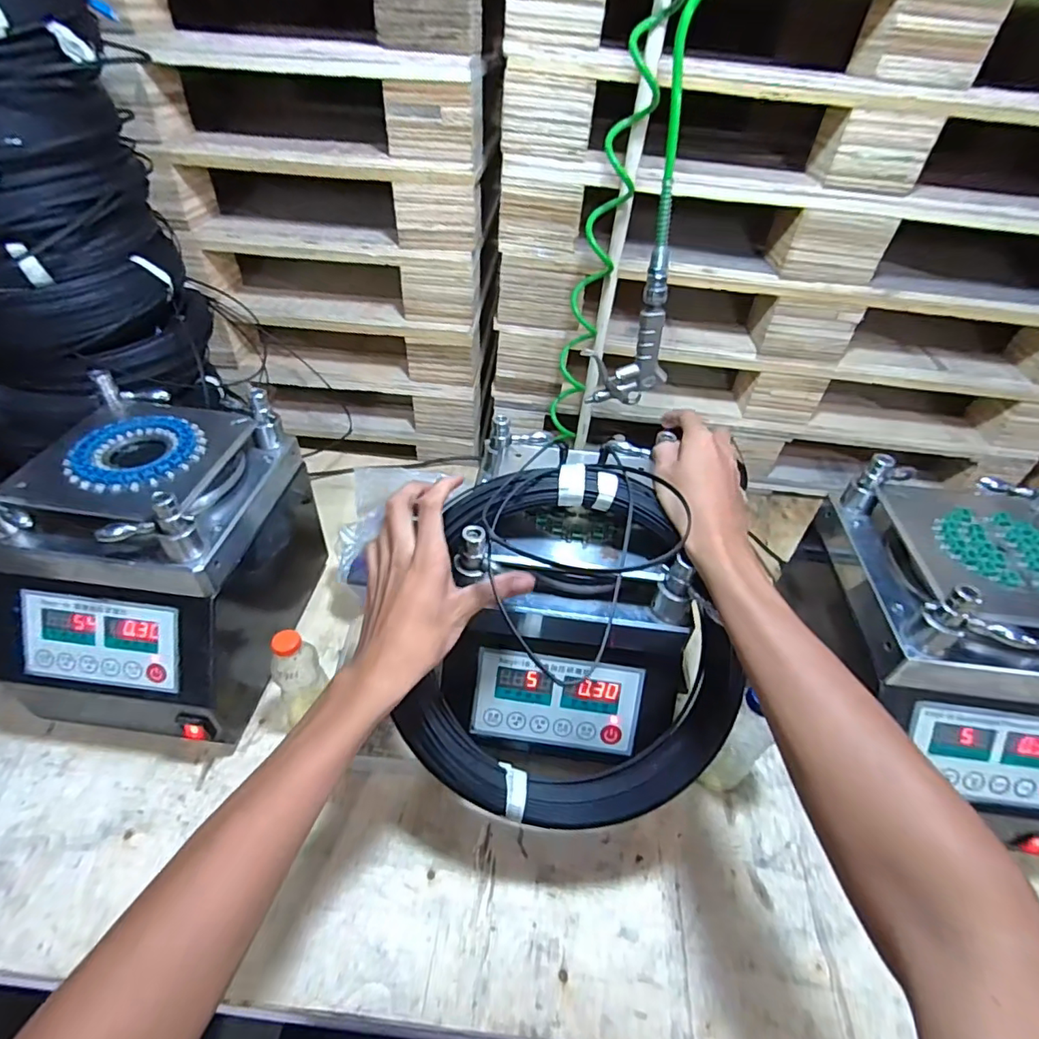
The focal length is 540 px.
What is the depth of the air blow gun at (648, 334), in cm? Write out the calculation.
Edge pixels: (667, 248), (594, 403)
Real size ≈ 19.1 cm
Apparent size = √((667 - 594)² + (403 - 248)²) = 171 px
Distance from the camera = focal length · real size / apparent size = 540 · 19.1 / 171 = 60.3 cm
